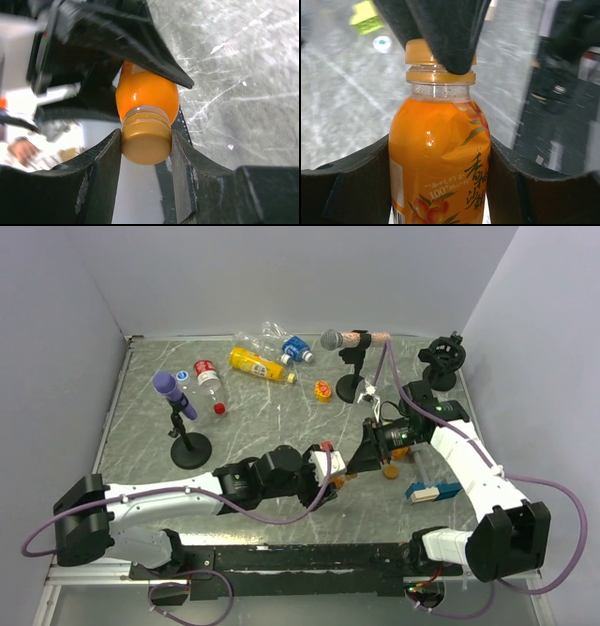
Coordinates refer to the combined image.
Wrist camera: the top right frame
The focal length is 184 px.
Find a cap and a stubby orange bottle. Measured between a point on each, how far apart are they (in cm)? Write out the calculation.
Cap: at (420, 58), depth ~ 9.1 cm
Stubby orange bottle: at (439, 148), depth ~ 8.7 cm
Gap in the image plane ~ 4.5 cm
Depth gap = 9.1 - 8.7 = 0.4 cm
Distance = sqrt(gap in the image plane**2 + depth gap**2) = sqrt(4.5**2 + 0.4**2) = 4.5 cm
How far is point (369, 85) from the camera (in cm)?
33.1
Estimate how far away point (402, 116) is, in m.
0.097
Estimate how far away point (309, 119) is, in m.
0.320
